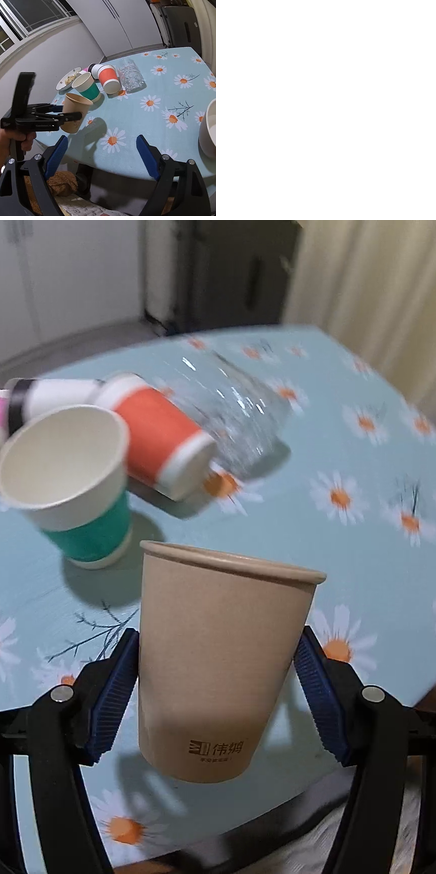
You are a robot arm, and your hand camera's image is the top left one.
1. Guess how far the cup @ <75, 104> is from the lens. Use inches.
8.3
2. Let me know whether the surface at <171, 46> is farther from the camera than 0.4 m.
yes
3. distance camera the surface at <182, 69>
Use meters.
0.260
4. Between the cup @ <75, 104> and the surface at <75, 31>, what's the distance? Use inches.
55.8
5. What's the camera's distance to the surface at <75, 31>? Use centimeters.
107.6
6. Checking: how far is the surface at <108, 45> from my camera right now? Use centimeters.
146.6
